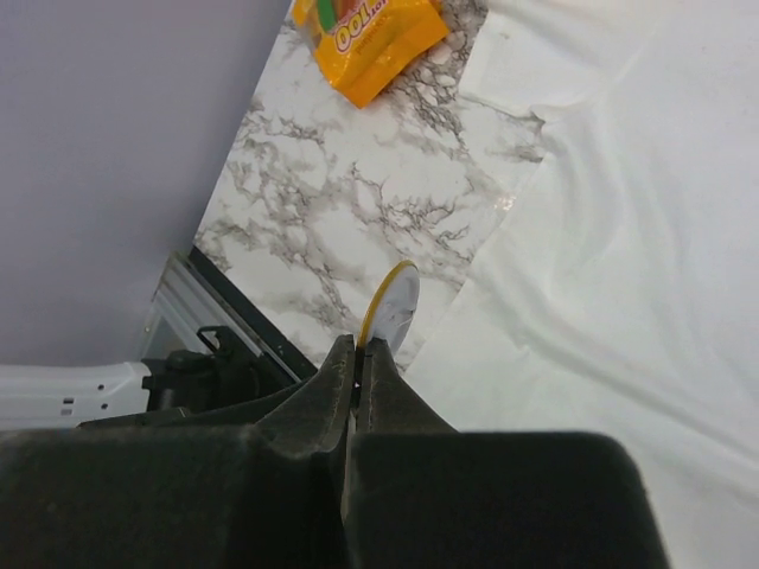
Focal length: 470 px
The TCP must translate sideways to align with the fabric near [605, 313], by 7 inches to the right.
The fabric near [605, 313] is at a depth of 14 inches.
